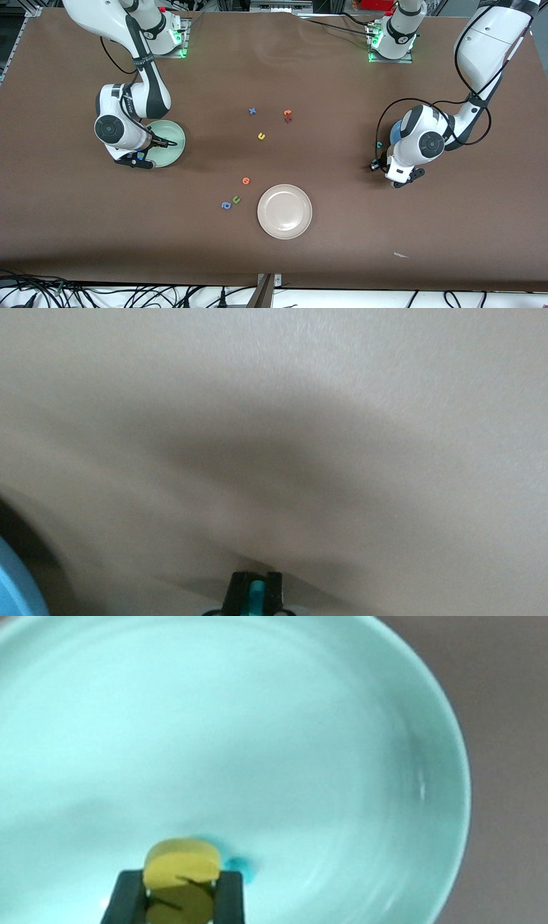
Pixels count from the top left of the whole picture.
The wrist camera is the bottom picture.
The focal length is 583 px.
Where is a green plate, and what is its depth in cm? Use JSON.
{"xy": [188, 709], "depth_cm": 19.8}
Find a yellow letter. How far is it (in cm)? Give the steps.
Pixel: (182, 879)
Edges: (143, 885), (215, 885)
Apparent size = 215 - 143 = 72 px
True size ≈ 1.9 cm
Depth = focal length * true size / apparent size = 583 * 1.9 / 72 = 15.4 cm
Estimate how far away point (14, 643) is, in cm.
16.8
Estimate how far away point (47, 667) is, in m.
0.18
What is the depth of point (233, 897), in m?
0.14
